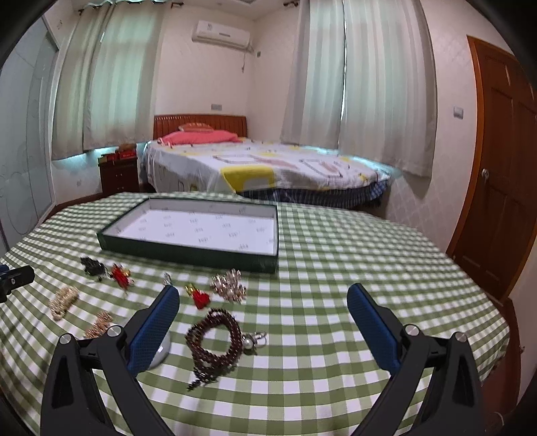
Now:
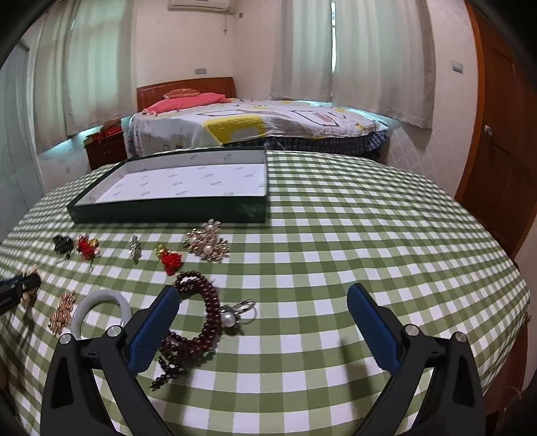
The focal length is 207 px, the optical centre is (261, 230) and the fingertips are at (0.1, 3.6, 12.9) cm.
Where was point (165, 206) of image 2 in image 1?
[191, 252]
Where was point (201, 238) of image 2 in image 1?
[226, 284]
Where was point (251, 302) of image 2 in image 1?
[263, 333]
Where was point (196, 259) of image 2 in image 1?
[221, 299]
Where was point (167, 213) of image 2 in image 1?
[192, 257]
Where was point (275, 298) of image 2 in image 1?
[280, 332]
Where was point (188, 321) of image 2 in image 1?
[215, 343]
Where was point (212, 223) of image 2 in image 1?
[235, 273]
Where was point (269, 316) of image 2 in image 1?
[275, 343]
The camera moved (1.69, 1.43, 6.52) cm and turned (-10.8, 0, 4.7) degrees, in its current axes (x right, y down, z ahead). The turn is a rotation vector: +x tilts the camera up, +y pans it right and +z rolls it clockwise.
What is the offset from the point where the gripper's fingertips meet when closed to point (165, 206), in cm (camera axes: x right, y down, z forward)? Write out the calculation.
In image 1: (191, 252)
Lens distortion: too large to triangulate
Estimated depth: about 22.0 cm
Right of the camera: about -11.2 cm
Down from the camera: about -2.8 cm
Offset = (right, down, depth) - fingertips = (-11.2, -2.8, 22.0) - (0.1, 3.6, 12.9) = (-11.3, -6.4, 9.1) cm
Would closing now pinch that exact spot? no
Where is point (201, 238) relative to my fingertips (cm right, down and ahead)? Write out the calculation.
In image 1: (226, 284)
Lens distortion: small
Corrected for the turn = (226, 284) rotated by (10.8, 0, -4.7) degrees = (230, 246)
Shift in x = 230 - 201 = 29 px
Pixels from centre = 230 - 261 = -31 px
Depth = (focal length * move right - pixels from centre * move ahead) / shift = (207 * 1.69 - (-31) * 6.52) / 29 = (349.83 - (-202.12)) / 29 = 551.95 / 29 = 19.0 cm
Right of the camera: about -5.7 cm
Down from the camera: about 0.8 cm
Offset = (right, down, depth) - fingertips = (-5.7, 0.8, 19.0) - (0.1, 3.6, 12.9) = (-5.8, -2.8, 6.1) cm
Would closing now pinch that exact spot? no
